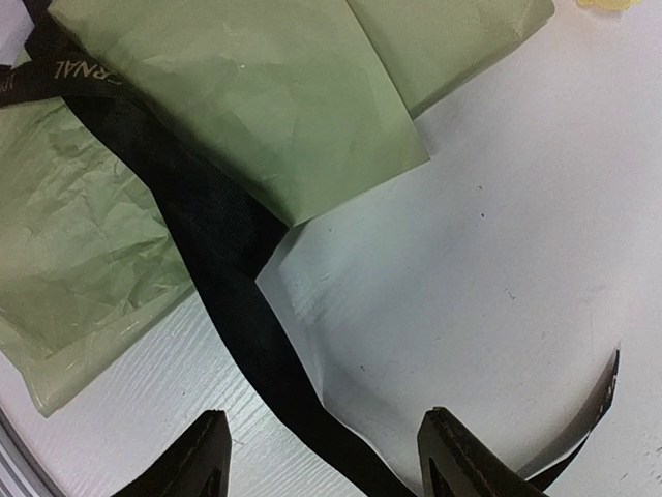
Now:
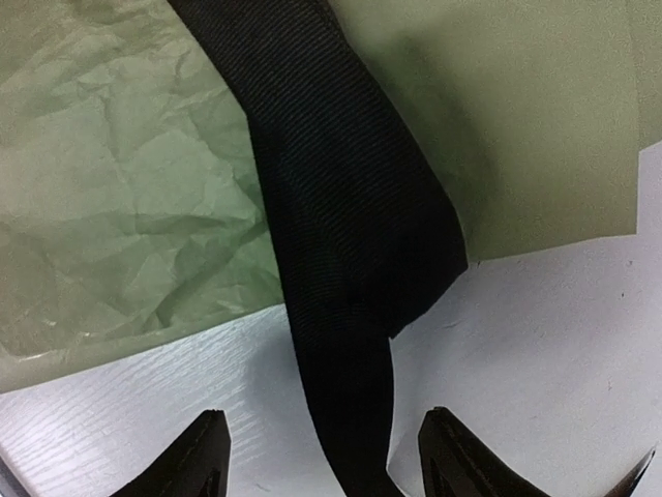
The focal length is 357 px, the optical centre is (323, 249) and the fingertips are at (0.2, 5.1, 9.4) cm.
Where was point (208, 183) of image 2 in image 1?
[141, 223]
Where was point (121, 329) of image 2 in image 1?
[112, 315]
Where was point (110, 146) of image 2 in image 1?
[92, 219]
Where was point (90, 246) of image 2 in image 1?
[91, 275]
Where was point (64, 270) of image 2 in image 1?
[79, 292]
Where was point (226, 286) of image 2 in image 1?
[161, 276]
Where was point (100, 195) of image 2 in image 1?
[92, 246]
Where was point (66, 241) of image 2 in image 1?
[78, 276]
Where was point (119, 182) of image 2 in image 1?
[100, 237]
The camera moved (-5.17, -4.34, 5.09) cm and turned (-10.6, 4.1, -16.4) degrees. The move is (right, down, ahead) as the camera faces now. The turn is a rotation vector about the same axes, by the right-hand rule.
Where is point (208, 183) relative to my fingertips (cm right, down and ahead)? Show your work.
Match in image 1: (141, 223)
Lens distortion: too large to triangulate
Depth by eye ≈ 7.9 cm
Right of the camera ≈ -2.7 cm
Down from the camera ≈ -1.5 cm
From the fingertips = (right, down, depth) − fingertips = (-2.7, -1.5, 7.9) − (0.2, 5.1, 9.4) = (-2.9, -6.6, -1.5) cm
If I closed now, would that point be between the fingertips? no
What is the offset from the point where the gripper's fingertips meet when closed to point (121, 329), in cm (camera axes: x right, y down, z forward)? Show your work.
Match in image 1: (112, 315)
Lens distortion: noticeable, but triangulation still works here
Without the rotation = (112, 315) rotated by (10.6, -4.1, 16.4) degrees = (75, 182)
Parallax in y = 182 − 329 = -147 px
Pixels from centre = 182 − 249 = -67 px
Depth = (focal length × move down − pixels from centre × move ahead) / parallax = (357 × (-4.34) − (-67) × 5.09) / (-147) = (-1549.38 − (-341.03)) / (-147) = -1208.35 / (-147) = 8.2 cm
Right of the camera ≈ -5.3 cm
Down from the camera ≈ 2.1 cm
From the fingertips = (right, down, depth) − fingertips = (-5.3, 2.1, 8.2) − (0.2, 5.1, 9.4) = (-5.5, -3.0, -1.2) cm
If I closed now, would that point be between the fingertips? no
